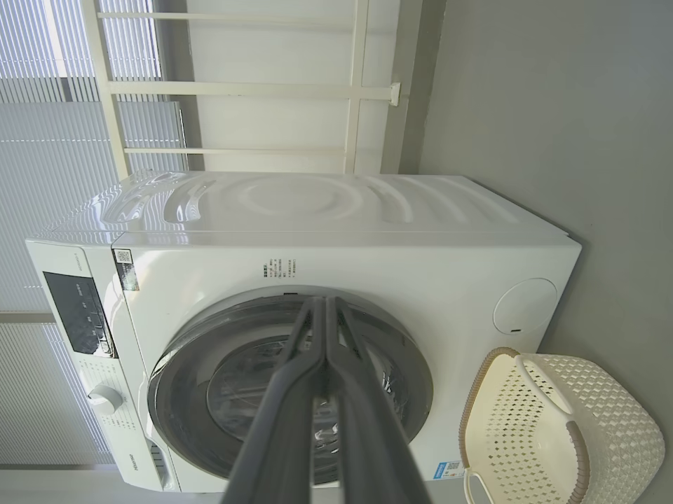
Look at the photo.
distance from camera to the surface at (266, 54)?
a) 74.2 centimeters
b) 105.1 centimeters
b
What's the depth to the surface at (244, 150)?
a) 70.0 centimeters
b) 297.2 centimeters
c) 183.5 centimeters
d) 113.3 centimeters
d
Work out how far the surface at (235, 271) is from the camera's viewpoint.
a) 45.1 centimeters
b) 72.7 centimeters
a
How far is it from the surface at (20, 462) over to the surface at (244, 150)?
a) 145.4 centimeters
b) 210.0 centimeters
b
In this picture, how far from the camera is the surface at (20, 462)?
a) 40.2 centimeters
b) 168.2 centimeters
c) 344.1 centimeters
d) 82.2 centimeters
b
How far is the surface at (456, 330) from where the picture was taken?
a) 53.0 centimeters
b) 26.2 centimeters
a
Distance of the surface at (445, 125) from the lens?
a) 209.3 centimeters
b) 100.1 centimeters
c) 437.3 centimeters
b
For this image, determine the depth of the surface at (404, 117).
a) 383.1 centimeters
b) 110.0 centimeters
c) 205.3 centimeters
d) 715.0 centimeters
b
